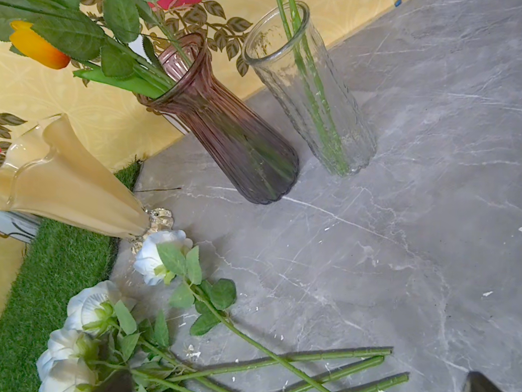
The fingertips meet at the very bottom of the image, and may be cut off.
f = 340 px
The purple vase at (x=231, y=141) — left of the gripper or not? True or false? True.
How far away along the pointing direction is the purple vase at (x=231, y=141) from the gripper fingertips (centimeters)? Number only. 33.8
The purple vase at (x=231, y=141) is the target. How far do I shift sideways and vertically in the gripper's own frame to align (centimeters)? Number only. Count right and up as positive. [-7.7, -4.4]
